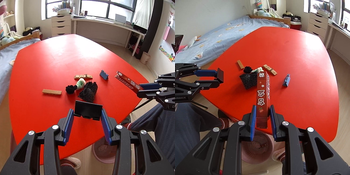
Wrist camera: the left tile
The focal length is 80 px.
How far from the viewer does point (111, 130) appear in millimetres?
70

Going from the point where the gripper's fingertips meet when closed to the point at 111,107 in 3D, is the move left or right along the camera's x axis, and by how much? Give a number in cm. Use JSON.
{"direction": "right", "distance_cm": 6.4}

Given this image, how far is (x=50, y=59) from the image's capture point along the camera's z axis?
1.100ft

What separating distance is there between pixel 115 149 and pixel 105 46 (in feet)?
6.09

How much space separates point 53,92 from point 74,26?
1.43m

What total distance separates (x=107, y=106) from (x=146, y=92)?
10.7 cm

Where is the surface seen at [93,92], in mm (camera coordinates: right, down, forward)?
(15, 11, 207)

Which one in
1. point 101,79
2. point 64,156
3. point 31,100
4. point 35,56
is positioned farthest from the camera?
point 35,56

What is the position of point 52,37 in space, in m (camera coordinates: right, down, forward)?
(-0.294, -0.421, 0.561)

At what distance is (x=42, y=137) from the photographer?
5.8cm

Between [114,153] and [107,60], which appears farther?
[114,153]

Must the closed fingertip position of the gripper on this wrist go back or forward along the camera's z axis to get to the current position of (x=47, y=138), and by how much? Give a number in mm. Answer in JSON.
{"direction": "back", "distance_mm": 75}

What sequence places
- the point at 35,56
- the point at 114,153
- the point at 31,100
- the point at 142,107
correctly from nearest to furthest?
the point at 31,100
the point at 35,56
the point at 114,153
the point at 142,107

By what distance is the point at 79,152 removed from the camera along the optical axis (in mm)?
464

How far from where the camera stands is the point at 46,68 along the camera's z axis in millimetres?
289

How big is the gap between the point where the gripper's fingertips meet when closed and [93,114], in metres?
0.02

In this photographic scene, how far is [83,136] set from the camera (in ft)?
0.51

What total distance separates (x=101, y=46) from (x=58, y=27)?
117.1 centimetres

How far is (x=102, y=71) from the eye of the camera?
273 millimetres

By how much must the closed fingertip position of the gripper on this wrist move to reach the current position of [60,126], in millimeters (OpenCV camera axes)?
(-28, 0, -52)

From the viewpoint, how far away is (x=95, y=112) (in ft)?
0.37

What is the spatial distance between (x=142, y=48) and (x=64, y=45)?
167.1cm

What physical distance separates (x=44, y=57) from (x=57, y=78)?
0.18m

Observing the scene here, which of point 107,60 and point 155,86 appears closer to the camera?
point 155,86

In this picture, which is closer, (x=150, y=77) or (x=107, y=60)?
(x=107, y=60)

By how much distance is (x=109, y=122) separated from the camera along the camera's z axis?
84mm

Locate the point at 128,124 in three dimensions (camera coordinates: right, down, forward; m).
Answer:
(0.296, 0.265, 0.501)
